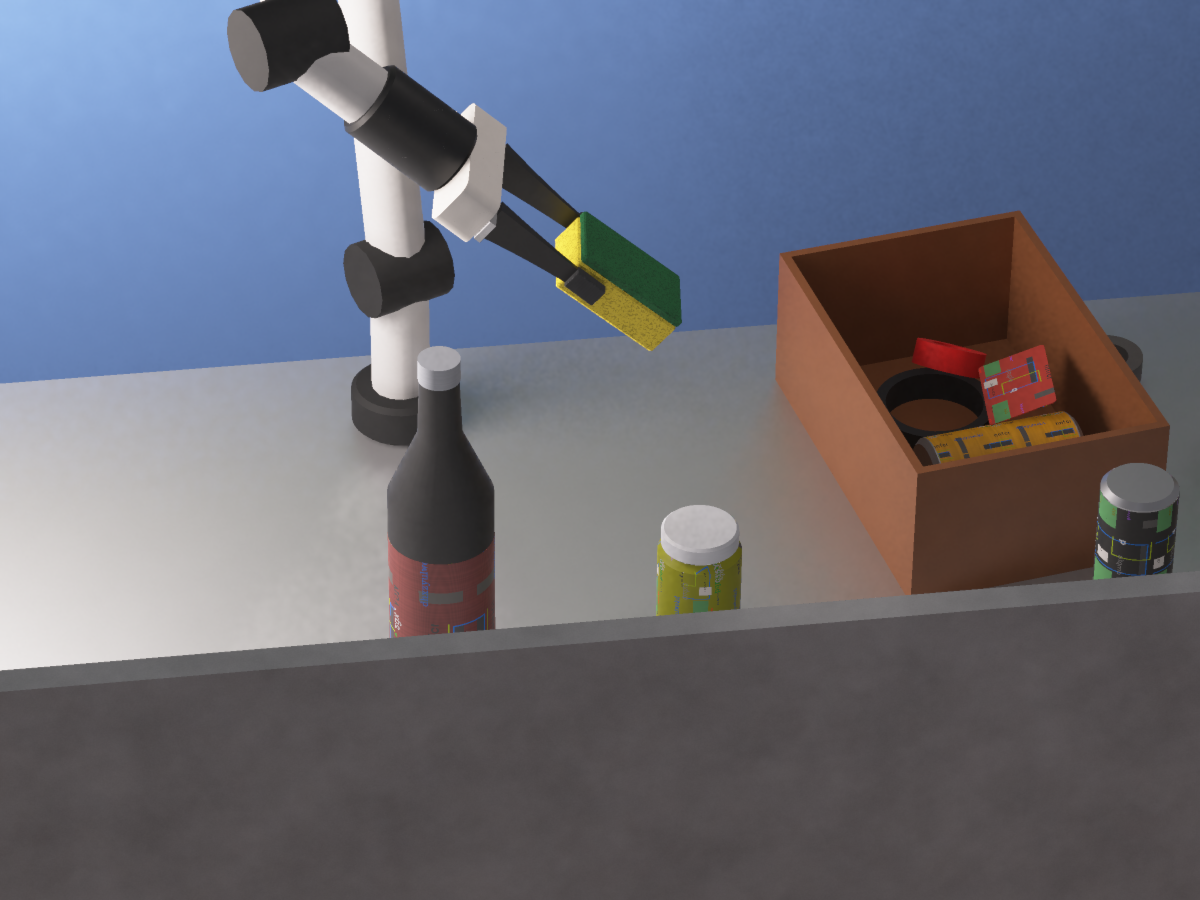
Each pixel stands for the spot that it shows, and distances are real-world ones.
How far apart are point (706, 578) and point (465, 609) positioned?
17.7 centimetres

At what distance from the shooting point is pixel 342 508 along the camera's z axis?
4016mm

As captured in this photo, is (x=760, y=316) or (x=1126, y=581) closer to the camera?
(x=1126, y=581)

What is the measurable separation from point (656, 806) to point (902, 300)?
1023 mm

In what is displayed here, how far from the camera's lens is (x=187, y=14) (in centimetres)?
436.0

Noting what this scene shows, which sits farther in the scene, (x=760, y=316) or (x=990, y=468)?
(x=760, y=316)

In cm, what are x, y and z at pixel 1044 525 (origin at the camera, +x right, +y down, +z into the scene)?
(33.1, 5.6, 392.5)

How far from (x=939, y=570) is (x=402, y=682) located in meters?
0.888

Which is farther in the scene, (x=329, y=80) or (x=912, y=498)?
(x=912, y=498)

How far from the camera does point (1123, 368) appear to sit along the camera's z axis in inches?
156.10

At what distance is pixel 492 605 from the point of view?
377.1 centimetres

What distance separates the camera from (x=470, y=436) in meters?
4.092

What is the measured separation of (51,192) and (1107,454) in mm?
1021

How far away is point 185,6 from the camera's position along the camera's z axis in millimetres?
4355

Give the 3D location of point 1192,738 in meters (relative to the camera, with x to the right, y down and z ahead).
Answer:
(0.362, 0.176, 3.226)

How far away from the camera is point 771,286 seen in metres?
4.608

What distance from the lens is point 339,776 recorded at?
10.324ft
